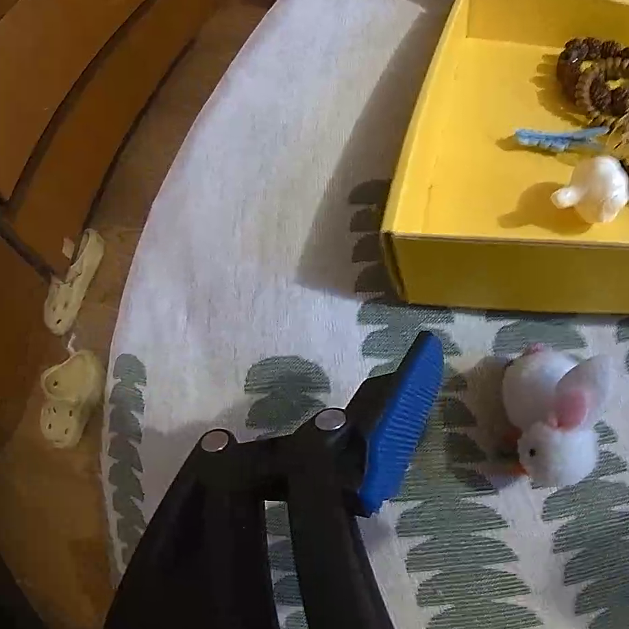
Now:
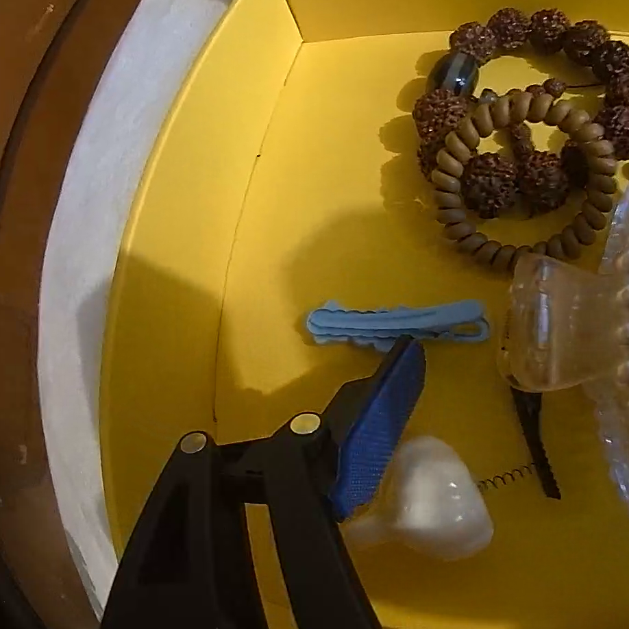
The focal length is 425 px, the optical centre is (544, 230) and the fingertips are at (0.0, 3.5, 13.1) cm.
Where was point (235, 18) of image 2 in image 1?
[461, 7]
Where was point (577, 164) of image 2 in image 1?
out of view
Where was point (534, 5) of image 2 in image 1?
[604, 37]
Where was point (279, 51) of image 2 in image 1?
[460, 36]
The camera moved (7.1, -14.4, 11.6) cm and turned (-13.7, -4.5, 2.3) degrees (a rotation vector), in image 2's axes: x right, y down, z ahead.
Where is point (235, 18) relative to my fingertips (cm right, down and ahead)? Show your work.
In image 1: (461, 7)
Lens distortion: too large to triangulate
Depth ~ 11.6 cm
Right of the camera ~ -11.9 cm
Down from the camera ~ -8.2 cm
Offset = (right, down, depth) - fingertips = (-11.9, -8.2, 11.6) - (0.0, 3.5, 13.1) = (-11.9, -11.7, -1.5) cm
Is that point where the fingertips would close? no
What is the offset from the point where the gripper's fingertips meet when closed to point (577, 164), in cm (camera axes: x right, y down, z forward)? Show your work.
In image 1: out of view, so can't triangulate
Depth ~ 13.5 cm
Right of the camera = (x - centre x) * depth / focal length = (577 - 544) * 13.5 / 425 = 1.0 cm
Down from the camera = (y - centre y) * depth / focal length = (164 - 230) * 13.5 / 425 = -2.1 cm
Offset = (right, down, depth) - fingertips = (1.0, -2.1, 13.5) - (0.0, 3.5, 13.1) = (1.0, -5.6, 0.4) cm
Is that point where the fingertips would close? no
